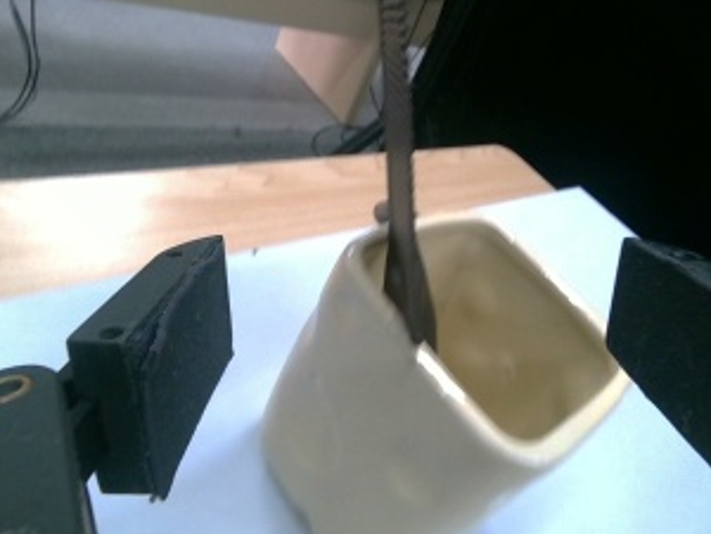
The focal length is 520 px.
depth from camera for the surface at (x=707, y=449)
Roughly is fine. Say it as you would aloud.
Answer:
seventy-nine millimetres
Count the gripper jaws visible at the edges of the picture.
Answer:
There are two gripper jaws visible.
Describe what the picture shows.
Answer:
A squarish cream ceramic cup with a long, dark, ridged object standing in it sits on a white sheet on a wooden table, between two black gripper jaws.
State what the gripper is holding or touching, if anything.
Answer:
The gripper's jaws are open and don't appear to be holding anything.
